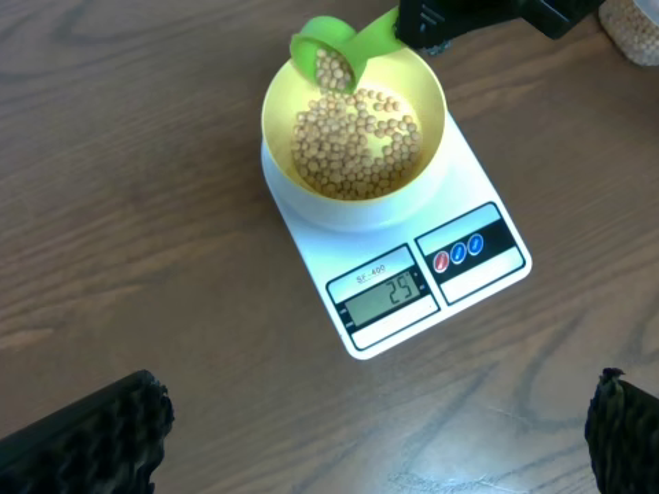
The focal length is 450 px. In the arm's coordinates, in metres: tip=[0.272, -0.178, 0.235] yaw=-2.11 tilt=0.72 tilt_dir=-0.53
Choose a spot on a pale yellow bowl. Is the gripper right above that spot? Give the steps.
Pale yellow bowl: pixel (398, 74)
Going straight down, the gripper lands at: (381, 378)
Gap right in the picture ≈ 0.011 m
Gap up in the picture ≈ 0.208 m
Picture right, in the arm's axes = (cos(yaw), sin(yaw)) = (cos(-2.11), sin(-2.11)) = (-0.513, -0.858)
Picture up, in the arm's axes = (-sin(yaw), cos(yaw)) = (0.858, -0.513)
Move = gap right * picture right + gap up * picture up = 0.011 * (-0.513, -0.858) + 0.208 * (0.858, -0.513) = (0.173, -0.116) m
New position = tip + move = (0.272, -0.178) + (0.173, -0.116) = (0.445, -0.294) m
Distance to move = sqrt(0.173^2 + (-0.116)^2) = 0.208 m
Lined up (within 0.02 m)? 0.208 >= 0.02, so no
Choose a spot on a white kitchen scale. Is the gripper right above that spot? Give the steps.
White kitchen scale: pixel (401, 275)
Going straight down, the gripper lands at: (381, 378)
Gap right in the picture ≈ 0.014 m
Gap up in the picture ≈ 0.074 m
Picture right, in the arm's axes = (cos(yaw), sin(yaw)) = (cos(-2.11), sin(-2.11)) = (-0.513, -0.858)
Picture up, in the arm's axes = (-sin(yaw), cos(yaw)) = (0.858, -0.513)
Move = gap right * picture right + gap up * picture up = 0.014 * (-0.513, -0.858) + 0.074 * (0.858, -0.513) = (0.056, -0.050) m
New position = tip + move = (0.272, -0.178) + (0.056, -0.050) = (0.328, -0.228) m
Distance to move = sqrt(0.056^2 + (-0.050)^2) = 0.075 m
Lined up (within 0.02 m)? 0.075 >= 0.02, so no
